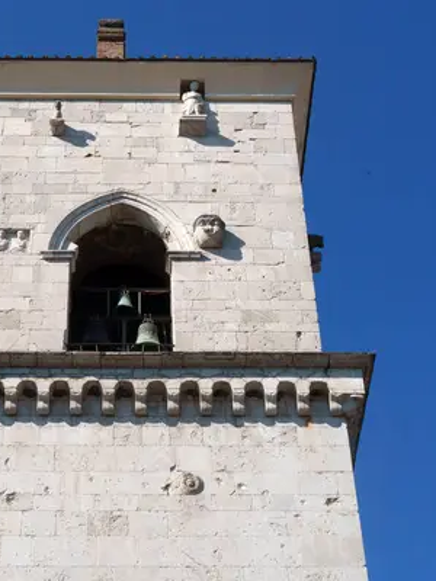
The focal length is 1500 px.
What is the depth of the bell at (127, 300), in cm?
1812.5
